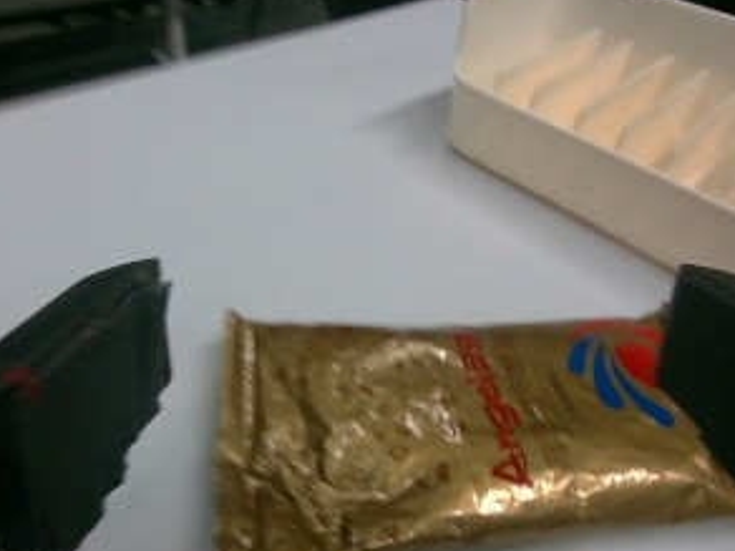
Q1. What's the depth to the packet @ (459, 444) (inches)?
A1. 6.9

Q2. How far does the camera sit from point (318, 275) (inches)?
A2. 10.1

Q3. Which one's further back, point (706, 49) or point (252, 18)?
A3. point (252, 18)

